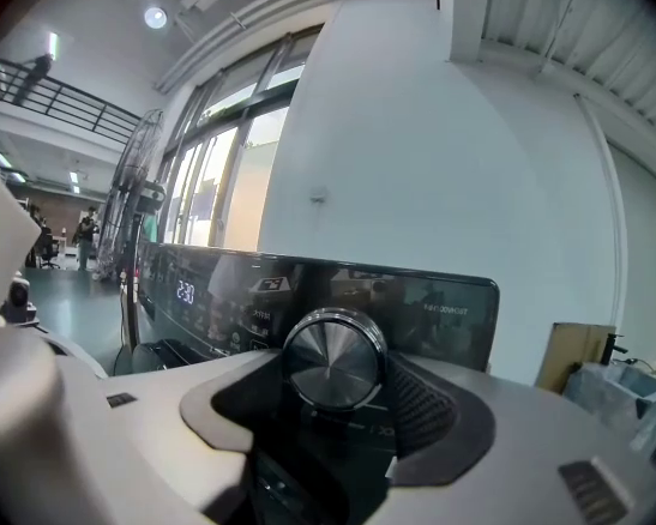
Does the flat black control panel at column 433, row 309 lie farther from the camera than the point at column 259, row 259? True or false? false
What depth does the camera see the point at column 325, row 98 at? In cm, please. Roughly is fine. 105
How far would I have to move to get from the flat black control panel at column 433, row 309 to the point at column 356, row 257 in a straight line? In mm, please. 837
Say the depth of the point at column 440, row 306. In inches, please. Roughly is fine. 4
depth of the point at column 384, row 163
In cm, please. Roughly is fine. 89
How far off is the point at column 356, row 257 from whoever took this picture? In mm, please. 923
